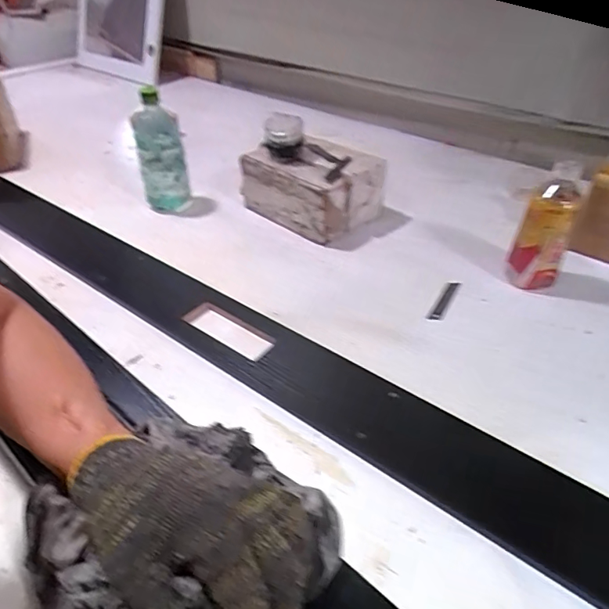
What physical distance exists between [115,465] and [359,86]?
1134 millimetres

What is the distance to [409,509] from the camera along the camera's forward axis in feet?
1.444

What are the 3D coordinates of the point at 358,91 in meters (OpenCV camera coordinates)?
(0.135, -0.536, 1.194)

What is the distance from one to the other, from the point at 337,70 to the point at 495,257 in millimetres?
685

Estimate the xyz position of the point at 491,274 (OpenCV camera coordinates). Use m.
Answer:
(0.281, -0.045, 0.712)

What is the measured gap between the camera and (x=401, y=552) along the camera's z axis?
415 millimetres

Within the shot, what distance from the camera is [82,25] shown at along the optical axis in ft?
5.466

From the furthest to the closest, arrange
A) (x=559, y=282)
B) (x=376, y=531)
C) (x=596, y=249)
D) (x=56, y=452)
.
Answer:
(x=596, y=249) → (x=559, y=282) → (x=376, y=531) → (x=56, y=452)

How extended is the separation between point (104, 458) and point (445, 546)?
30.4 centimetres

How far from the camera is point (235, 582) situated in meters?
0.222

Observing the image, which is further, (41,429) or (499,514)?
(499,514)

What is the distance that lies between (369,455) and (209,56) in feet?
4.738

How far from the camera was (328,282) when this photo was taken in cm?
71.9

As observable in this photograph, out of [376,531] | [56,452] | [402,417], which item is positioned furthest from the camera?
[402,417]

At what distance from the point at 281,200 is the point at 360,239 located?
15.0 centimetres

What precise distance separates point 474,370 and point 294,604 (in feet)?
1.297

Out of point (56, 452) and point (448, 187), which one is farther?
point (448, 187)

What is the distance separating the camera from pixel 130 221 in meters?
0.864

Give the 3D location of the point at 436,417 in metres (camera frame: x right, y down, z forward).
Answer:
(0.142, 0.122, 0.513)

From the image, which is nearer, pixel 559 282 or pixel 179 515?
pixel 179 515

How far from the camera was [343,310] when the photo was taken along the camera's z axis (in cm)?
66.6

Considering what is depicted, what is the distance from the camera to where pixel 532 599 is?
38.5cm

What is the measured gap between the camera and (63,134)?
1.520 metres
